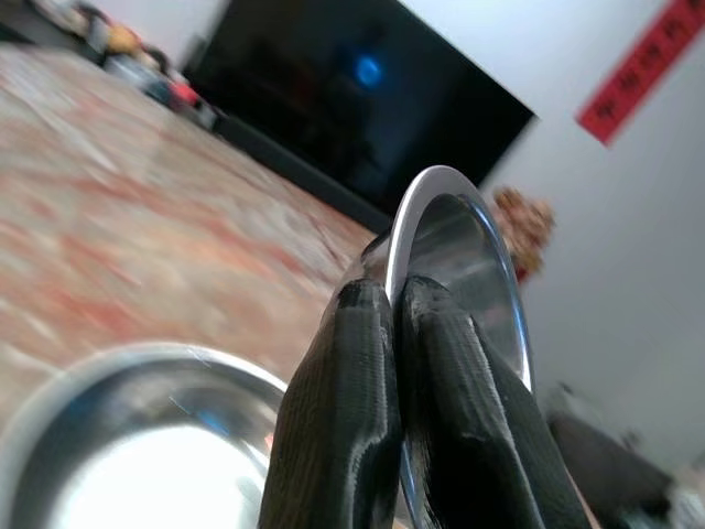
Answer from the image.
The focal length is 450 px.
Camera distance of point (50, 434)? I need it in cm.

It's 19.5 centimetres away.

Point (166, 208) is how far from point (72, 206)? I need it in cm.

Roughly 10.2 centimetres.

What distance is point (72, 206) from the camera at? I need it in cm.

Estimated at 36.9 centimetres.

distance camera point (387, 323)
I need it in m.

Depth: 0.074 metres.

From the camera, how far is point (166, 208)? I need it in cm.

I'd say 46.3 centimetres.

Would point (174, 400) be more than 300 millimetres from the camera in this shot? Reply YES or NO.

NO.

